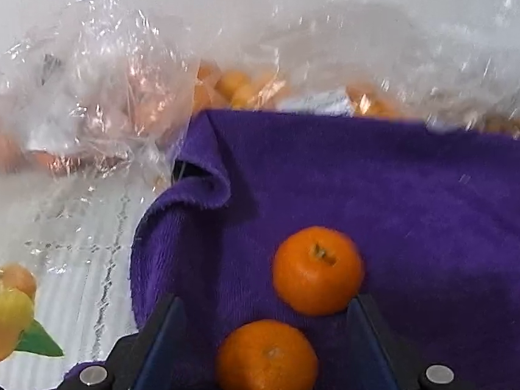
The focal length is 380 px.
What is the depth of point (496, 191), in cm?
25.6
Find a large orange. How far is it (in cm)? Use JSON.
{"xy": [317, 267], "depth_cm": 15.8}
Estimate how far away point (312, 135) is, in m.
0.257
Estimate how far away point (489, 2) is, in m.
0.259
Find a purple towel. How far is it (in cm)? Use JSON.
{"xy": [449, 217], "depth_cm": 23.4}
